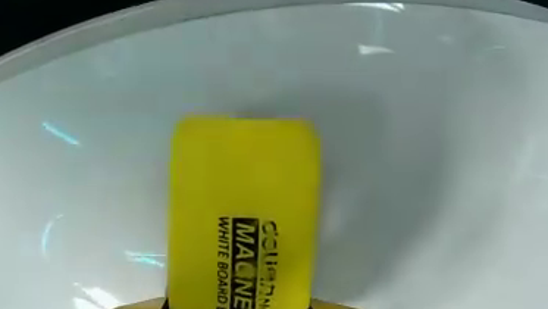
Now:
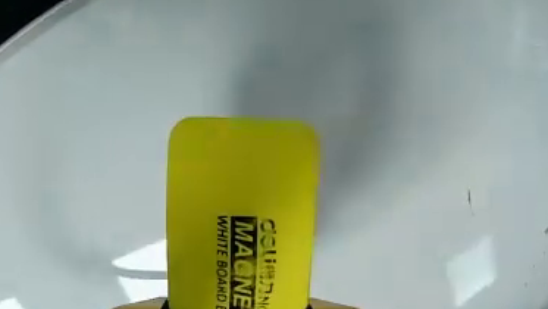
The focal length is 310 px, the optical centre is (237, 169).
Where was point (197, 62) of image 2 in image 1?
[6, 218]
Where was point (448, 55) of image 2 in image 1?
[366, 273]
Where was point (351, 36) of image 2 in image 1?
hidden
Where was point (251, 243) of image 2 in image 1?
moved
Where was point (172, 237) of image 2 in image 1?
moved
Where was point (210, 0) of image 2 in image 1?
[29, 142]
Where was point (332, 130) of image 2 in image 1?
out of view
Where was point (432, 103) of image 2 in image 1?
out of view
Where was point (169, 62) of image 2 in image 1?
out of view
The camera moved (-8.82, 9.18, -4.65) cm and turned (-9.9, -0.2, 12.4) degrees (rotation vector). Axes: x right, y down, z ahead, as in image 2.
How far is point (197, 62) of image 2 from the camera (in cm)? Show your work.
Match in image 1: (6, 218)
Lens distortion: too large to triangulate
Depth by eye ≈ 17.7 cm
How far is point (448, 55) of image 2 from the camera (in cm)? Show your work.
Match in image 1: (366, 273)
Lens distortion: too large to triangulate
Depth by eye ≈ 17.2 cm
